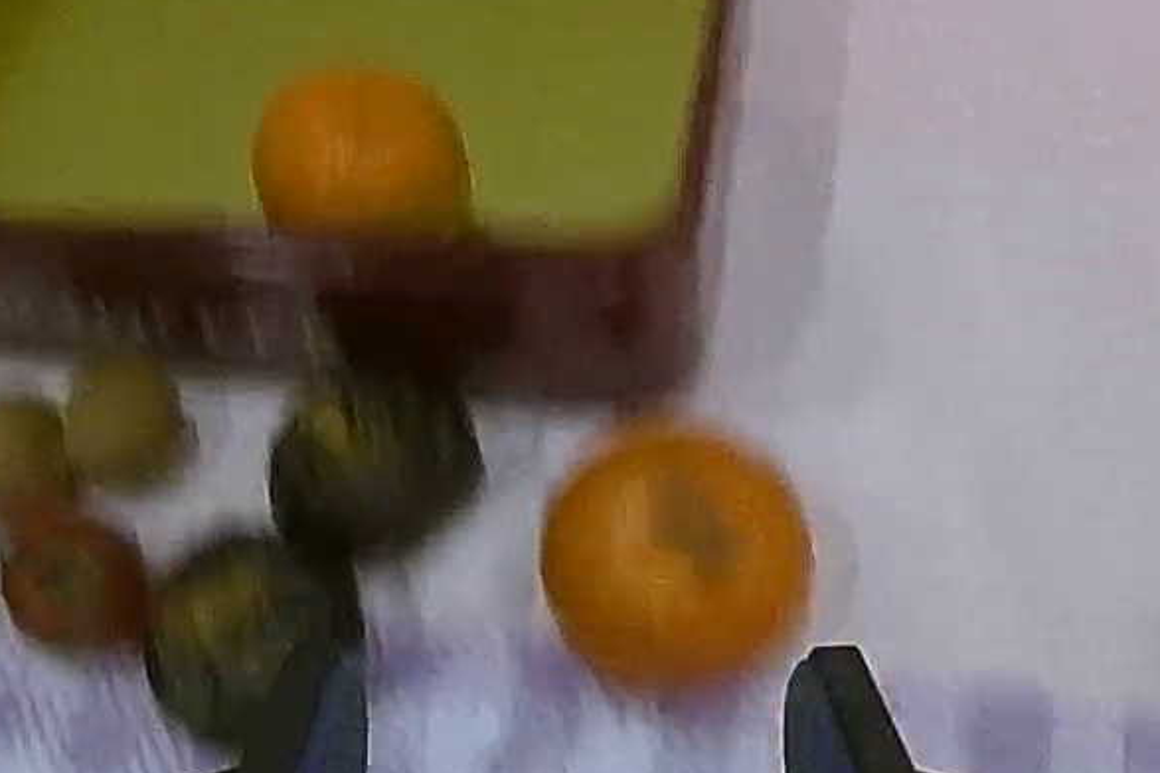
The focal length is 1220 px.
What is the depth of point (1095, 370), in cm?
21.8
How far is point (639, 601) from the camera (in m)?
0.176
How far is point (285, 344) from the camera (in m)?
0.218
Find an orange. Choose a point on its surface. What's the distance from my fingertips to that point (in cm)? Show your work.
Where the fingertips would meet: at (577, 700), depth ≈ 12.9 cm
Orange: at (672, 538), depth ≈ 17.8 cm
Ahead = object depth − fingertip depth = 17.8 − 12.9 = 4.9 cm
Right of the fingertips ≈ 1.4 cm
Down from the fingertips ≈ -1.1 cm
Straight-line distance = √(ahead² + right² + down²) = √(4.9² + 1.4² + (-1.1)²) = 5.2 cm
